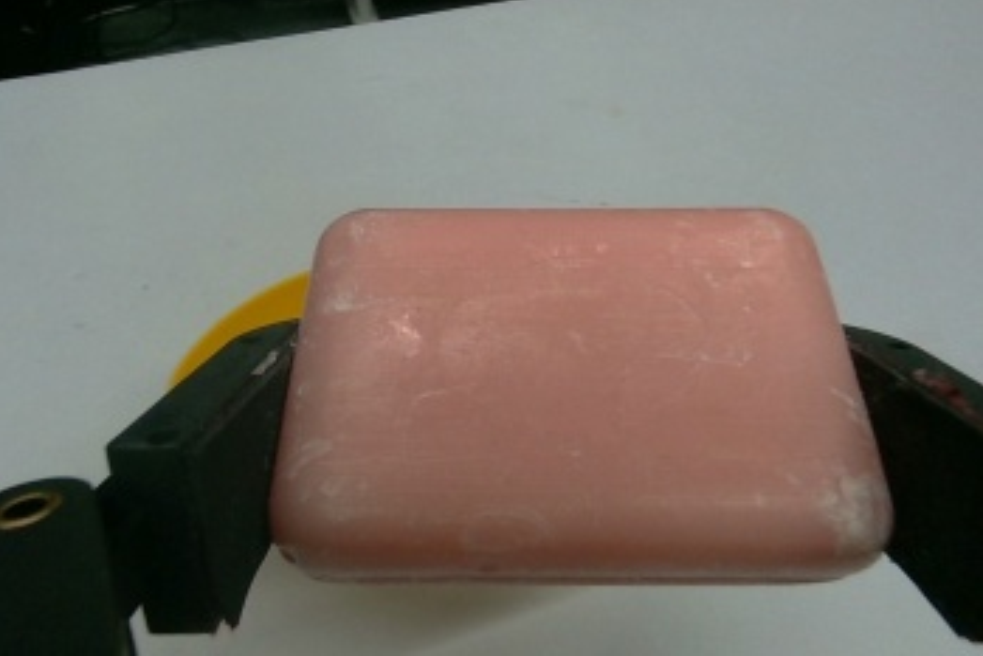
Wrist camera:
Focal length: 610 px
**Question:** Set the gripper width for the pink soap bar at [578, 412]: how wide is it, in cm? Tell me briefly.
**Answer:** For the pink soap bar at [578, 412], the width is 4.8 centimetres.

**Question:** Actual length of the pink soap bar at [578, 412], please. (Unit: cm) Tell me briefly.
**Answer:** The span of the pink soap bar at [578, 412] along its longest direction is 7.1 centimetres.

